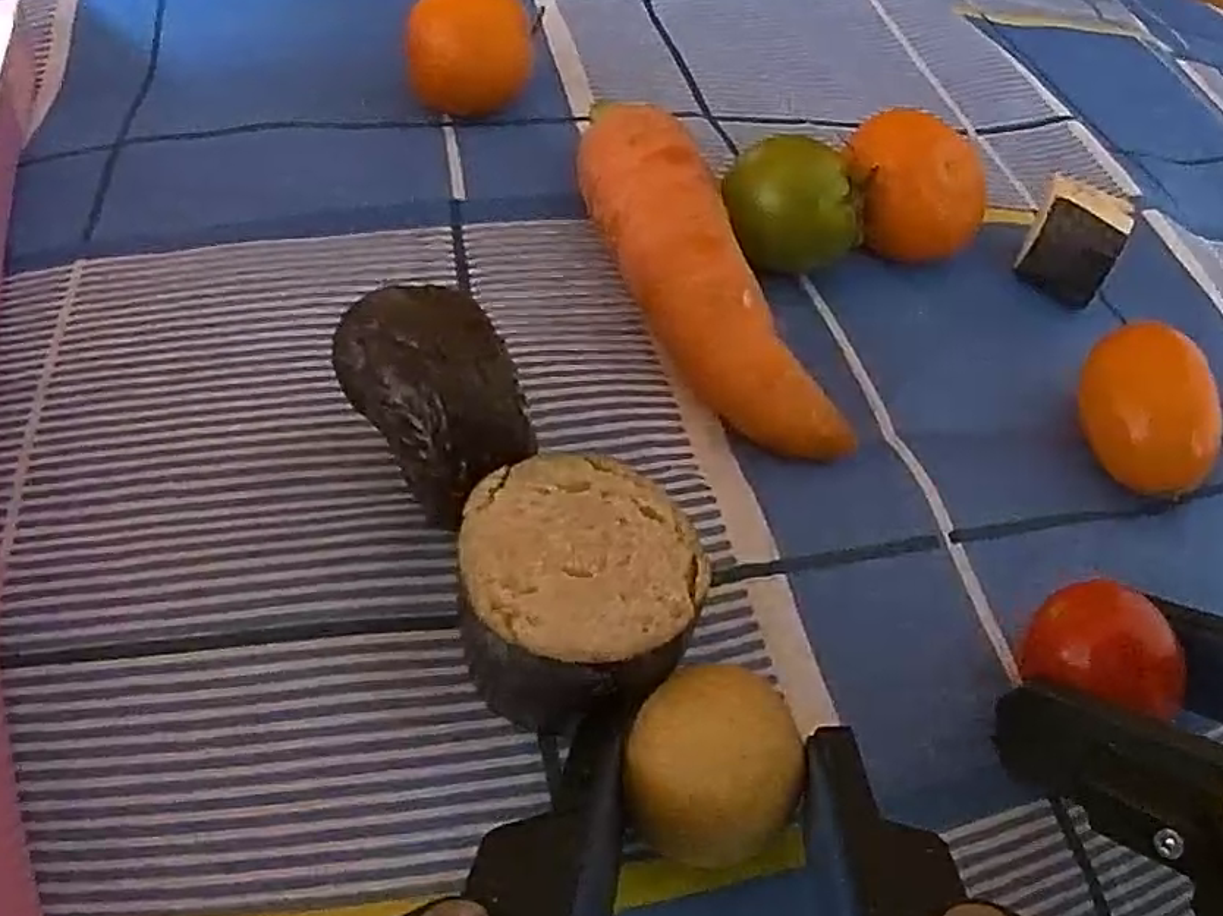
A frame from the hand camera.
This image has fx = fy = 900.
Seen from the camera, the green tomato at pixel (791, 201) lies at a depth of 0.189 m.
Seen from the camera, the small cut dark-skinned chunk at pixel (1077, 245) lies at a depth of 0.208 m.
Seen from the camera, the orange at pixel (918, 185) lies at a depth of 0.200 m.
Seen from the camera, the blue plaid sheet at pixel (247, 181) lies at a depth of 0.192 m.
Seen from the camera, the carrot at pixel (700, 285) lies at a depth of 0.171 m.
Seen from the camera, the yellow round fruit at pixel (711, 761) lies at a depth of 0.107 m.
